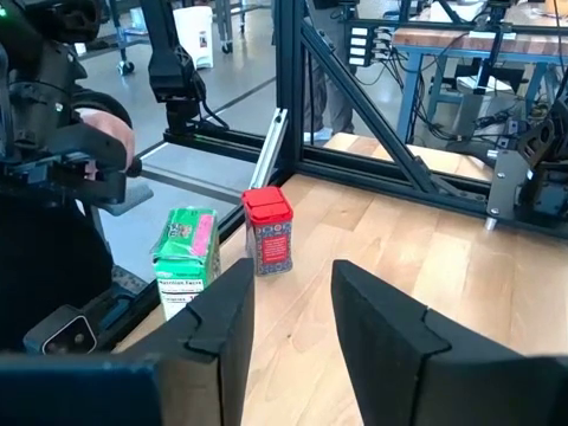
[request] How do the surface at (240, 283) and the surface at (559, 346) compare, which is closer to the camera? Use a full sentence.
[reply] Of the surface at (240, 283) and the surface at (559, 346), the one in front from the camera's view is the surface at (240, 283).
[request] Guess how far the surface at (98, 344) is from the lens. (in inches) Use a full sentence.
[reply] From the viewpoint of this photo, the surface at (98, 344) is 14.0 inches away.
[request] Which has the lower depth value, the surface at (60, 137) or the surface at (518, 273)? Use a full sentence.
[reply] The surface at (60, 137) and the surface at (518, 273) differ in depth, and the closer of them is the surface at (60, 137).
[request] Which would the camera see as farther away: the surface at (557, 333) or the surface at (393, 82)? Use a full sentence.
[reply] Of the surface at (557, 333) and the surface at (393, 82), the one farther from the camera is the surface at (393, 82).
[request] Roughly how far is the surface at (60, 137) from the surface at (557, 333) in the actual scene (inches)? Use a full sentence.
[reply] The distance of the surface at (60, 137) from the surface at (557, 333) is about 18.6 inches.
